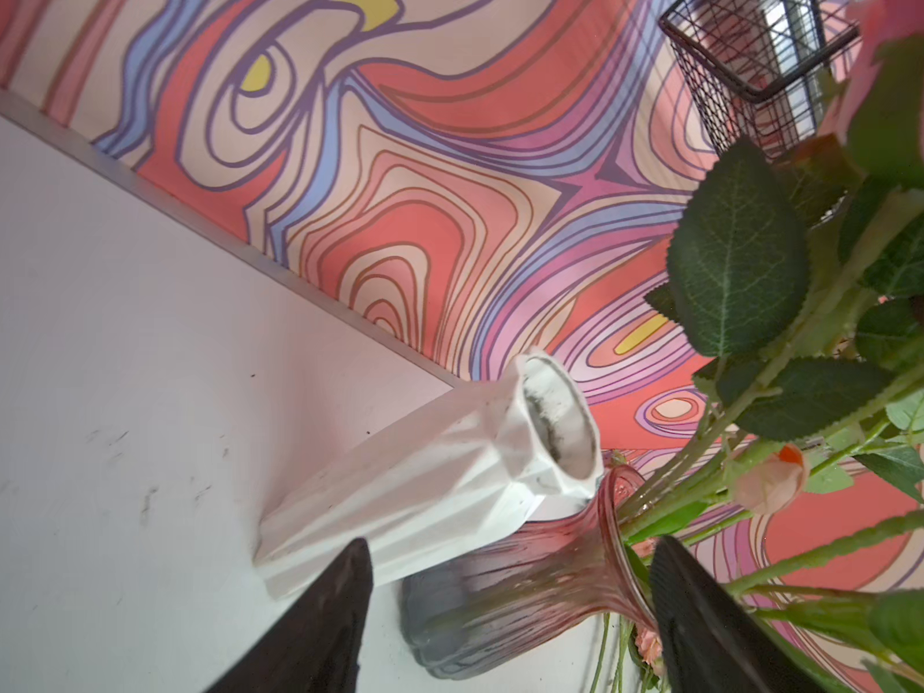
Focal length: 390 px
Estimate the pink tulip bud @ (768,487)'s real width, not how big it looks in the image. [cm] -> The pink tulip bud @ (768,487): about 2.5 cm.
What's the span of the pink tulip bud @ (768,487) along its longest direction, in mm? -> About 36 mm.
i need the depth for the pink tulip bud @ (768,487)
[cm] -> About 19.3 cm from the camera.
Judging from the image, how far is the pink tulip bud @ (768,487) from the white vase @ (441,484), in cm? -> Somewhere around 16.1 cm.
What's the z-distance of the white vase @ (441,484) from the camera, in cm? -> The depth is 18.2 cm.
